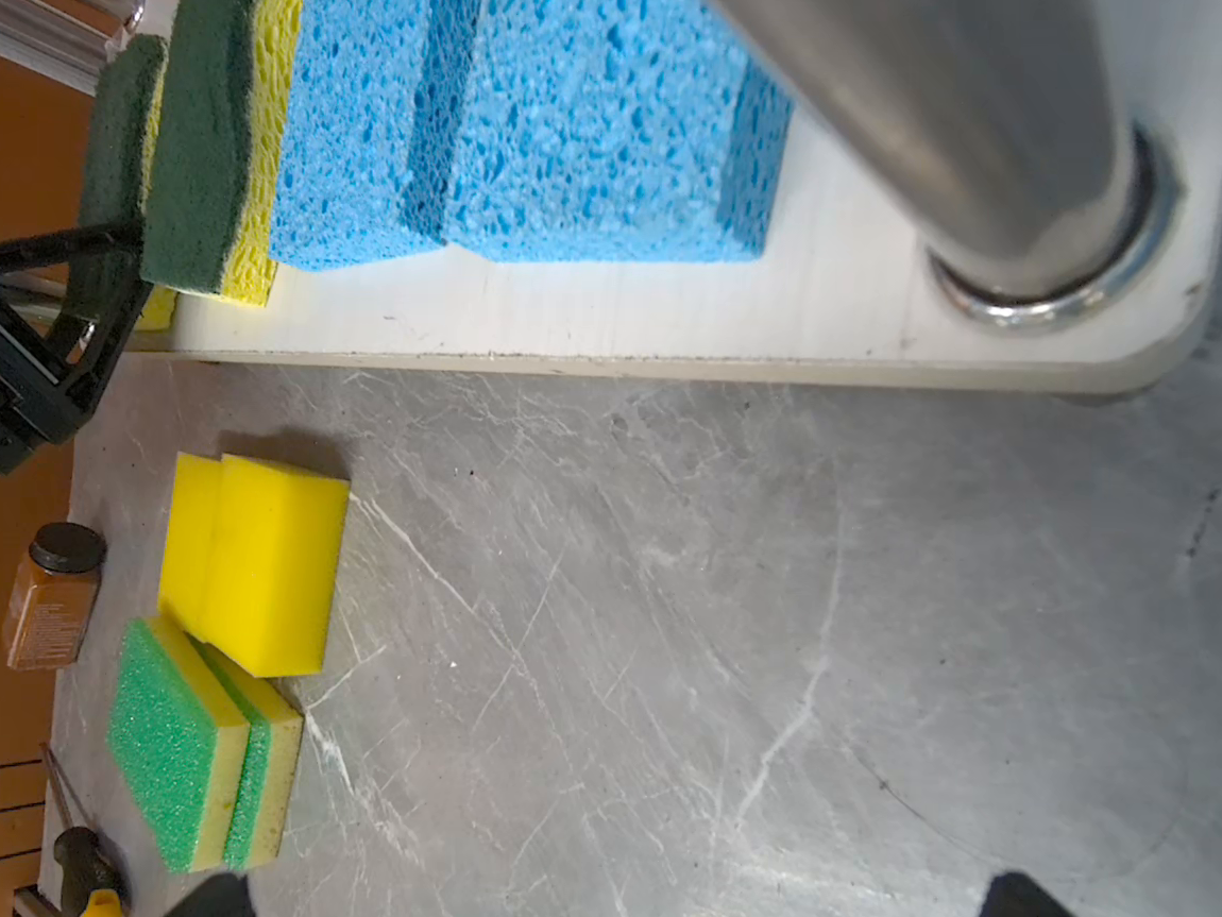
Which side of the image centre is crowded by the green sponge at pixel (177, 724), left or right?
left

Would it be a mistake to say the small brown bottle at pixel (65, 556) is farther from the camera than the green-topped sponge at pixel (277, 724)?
no

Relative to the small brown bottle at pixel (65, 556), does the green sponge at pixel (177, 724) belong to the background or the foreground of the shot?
the foreground

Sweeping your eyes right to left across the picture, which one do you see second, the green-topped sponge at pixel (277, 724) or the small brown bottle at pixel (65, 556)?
the small brown bottle

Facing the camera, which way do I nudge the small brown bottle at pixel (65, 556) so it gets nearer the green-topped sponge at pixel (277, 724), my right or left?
left

